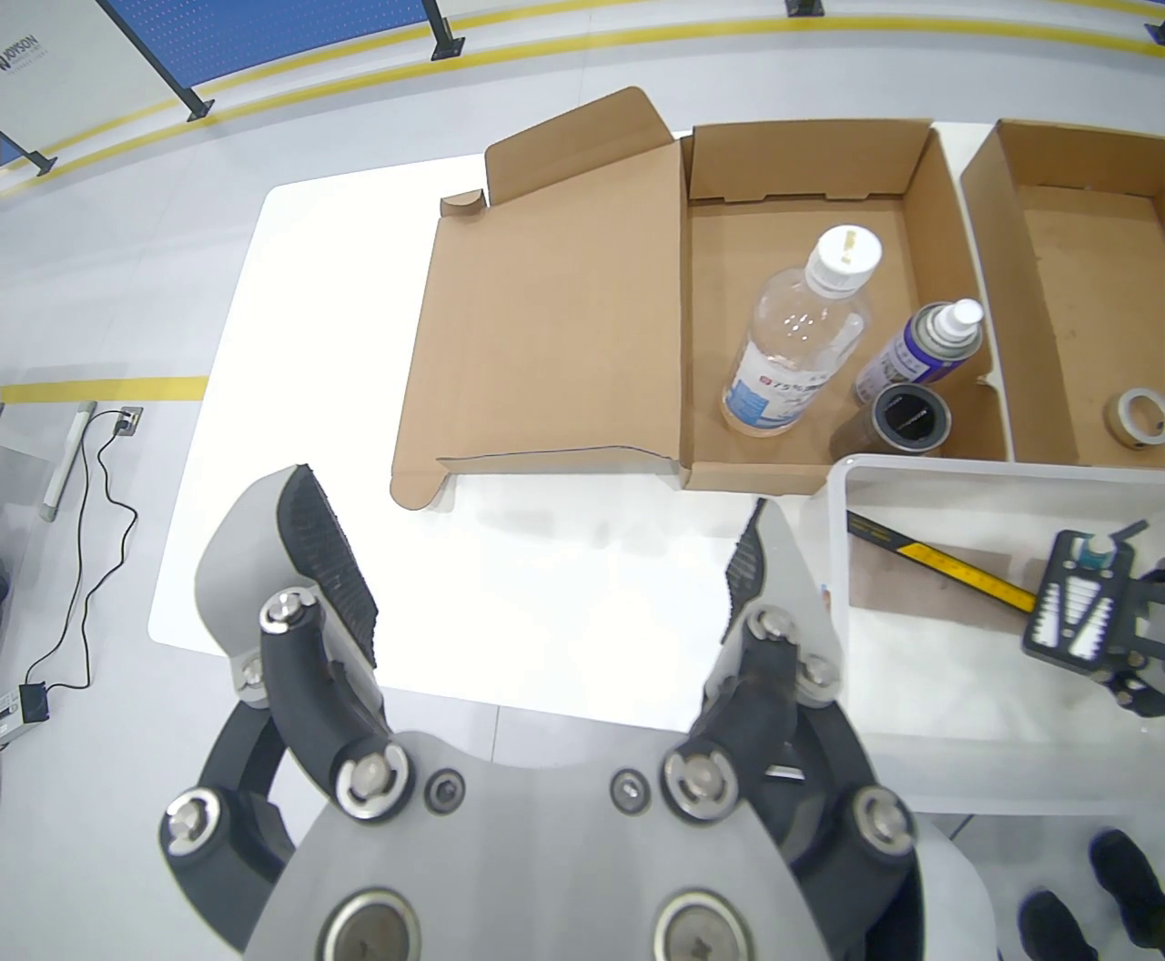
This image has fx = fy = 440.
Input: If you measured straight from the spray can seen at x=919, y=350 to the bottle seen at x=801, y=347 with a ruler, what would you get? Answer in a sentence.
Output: The distance separating the spray can and the bottle is roughly 4 inches.
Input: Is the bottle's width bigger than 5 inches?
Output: No
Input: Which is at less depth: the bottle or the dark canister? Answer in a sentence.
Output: Comparing the bottle and the dark canister, the smaller distance from the camera belongs to the bottle.
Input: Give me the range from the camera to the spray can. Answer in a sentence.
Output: In camera coordinates, the spray can has a depth of 11 inches.
